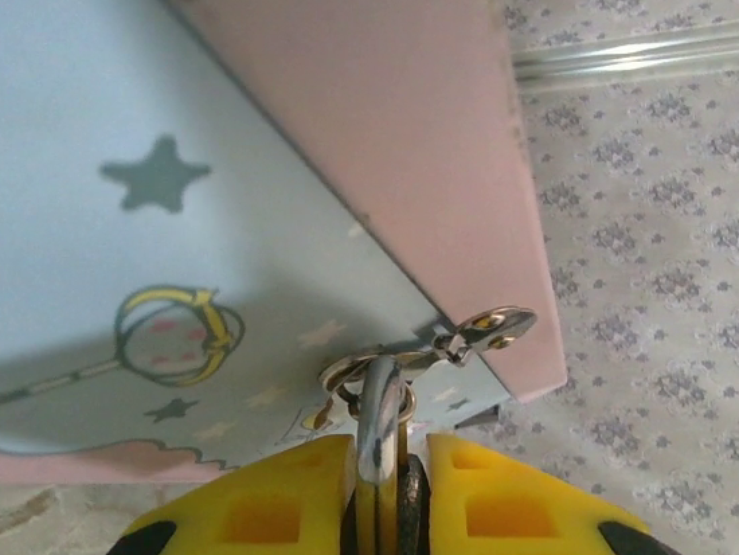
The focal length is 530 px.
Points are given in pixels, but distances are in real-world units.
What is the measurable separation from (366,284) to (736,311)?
2.113ft

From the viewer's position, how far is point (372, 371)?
0.07 metres

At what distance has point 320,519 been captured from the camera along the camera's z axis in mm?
65

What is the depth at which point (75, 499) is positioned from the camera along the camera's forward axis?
0.487ft

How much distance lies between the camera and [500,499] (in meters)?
0.07

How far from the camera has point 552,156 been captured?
27.34 inches

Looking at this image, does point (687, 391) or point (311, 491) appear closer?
point (311, 491)

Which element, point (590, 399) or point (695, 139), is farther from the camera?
point (695, 139)

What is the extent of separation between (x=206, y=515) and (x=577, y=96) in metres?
0.76

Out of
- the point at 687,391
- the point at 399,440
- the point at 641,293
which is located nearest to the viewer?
the point at 399,440

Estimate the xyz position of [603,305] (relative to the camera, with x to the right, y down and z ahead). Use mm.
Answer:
(276, 33, 616)

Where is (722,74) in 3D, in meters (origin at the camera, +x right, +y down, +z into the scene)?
(0.441, -0.253, 0.642)

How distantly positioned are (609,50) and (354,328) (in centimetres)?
74.9

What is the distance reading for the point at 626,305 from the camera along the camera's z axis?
1.993 ft

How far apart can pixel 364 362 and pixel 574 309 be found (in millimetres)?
602

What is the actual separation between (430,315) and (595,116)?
2.349 ft

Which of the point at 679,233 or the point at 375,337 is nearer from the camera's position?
the point at 375,337

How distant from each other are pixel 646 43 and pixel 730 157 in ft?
0.59

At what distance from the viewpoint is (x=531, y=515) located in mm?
72

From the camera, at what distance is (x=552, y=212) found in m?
0.67

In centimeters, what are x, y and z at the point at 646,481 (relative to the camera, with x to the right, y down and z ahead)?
(29.2, 21.5, 54.9)

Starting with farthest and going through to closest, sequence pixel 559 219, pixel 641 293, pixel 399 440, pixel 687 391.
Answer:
1. pixel 559 219
2. pixel 641 293
3. pixel 687 391
4. pixel 399 440

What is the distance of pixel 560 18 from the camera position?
0.65 m
